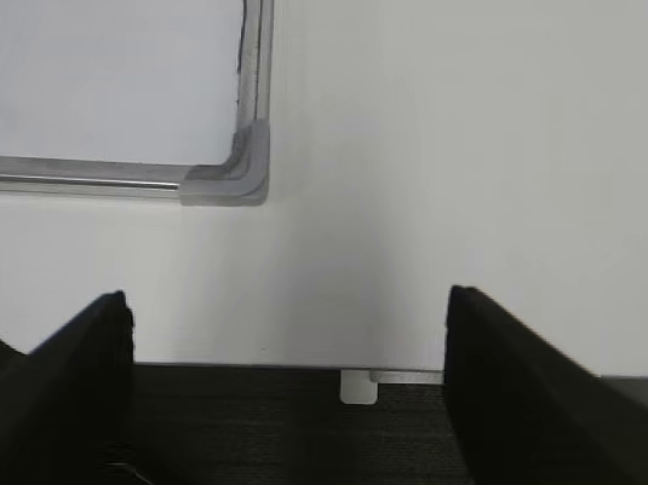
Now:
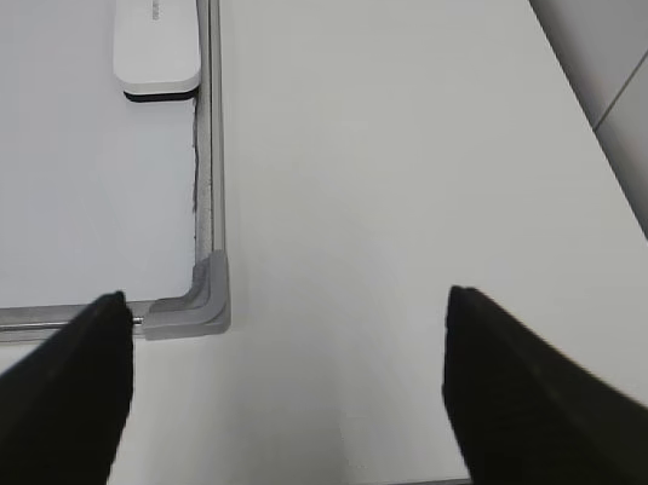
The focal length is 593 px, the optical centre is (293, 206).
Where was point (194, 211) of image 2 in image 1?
[238, 72]
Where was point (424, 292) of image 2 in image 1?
[475, 184]
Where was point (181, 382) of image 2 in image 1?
[214, 251]
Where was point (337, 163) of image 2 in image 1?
[399, 31]
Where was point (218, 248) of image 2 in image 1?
[261, 117]
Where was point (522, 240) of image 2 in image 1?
[592, 138]
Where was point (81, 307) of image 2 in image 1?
[117, 165]
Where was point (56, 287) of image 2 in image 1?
[91, 140]
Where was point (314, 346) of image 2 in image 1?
[351, 229]
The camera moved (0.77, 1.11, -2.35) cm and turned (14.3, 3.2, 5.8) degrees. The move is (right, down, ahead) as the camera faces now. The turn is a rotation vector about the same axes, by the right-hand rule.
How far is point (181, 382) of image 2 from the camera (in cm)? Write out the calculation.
Match in image 1: (214, 251)
Lens distortion: small
Without the rotation = (214, 251) rotated by (-14.3, -3.2, -5.8) degrees = (188, 417)
Disparity in y = 417 - 382 = 35 px
Pixels from centre = 417 - 206 = 211 px
Depth = (focal length * move down - pixels from centre * move ahead) / disparity = (593 * 1.11 - 211 * (-2.35)) / 35 = (658.23 - (-495.85)) / 35 = 1154.08 / 35 = 33.0 cm
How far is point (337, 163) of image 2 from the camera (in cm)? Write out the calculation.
Match in image 1: (399, 31)
Lens distortion: small
Without the rotation = (399, 31) rotated by (-14.3, -3.2, -5.8) degrees = (351, 177)
Disparity in x = 351 - 337 = 14 px
Pixels from centre = 351 - 293 = 58 px
Depth = (focal length * move right - pixels from centre * move ahead) / disparity = (593 * 0.77 - 58 * (-2.35)) / 14 = (456.61 - (-136.3)) / 14 = 592.91 / 14 = 42.4 cm
